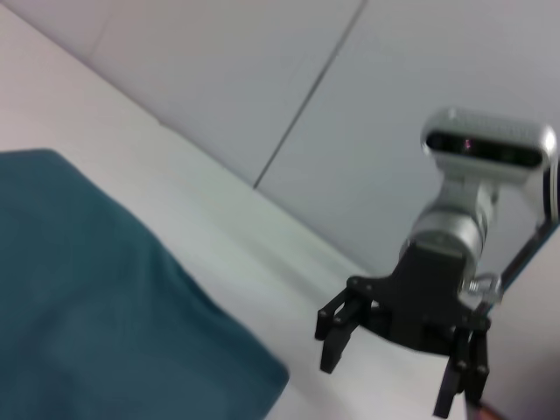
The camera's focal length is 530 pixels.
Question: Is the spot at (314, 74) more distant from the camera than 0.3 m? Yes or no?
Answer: yes

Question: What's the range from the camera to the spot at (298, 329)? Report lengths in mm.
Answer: 513 mm

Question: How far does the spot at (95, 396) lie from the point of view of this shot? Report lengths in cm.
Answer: 29.1 cm

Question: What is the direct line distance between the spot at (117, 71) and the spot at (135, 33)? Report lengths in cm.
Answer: 7.2 cm

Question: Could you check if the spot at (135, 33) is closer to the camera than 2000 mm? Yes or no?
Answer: yes

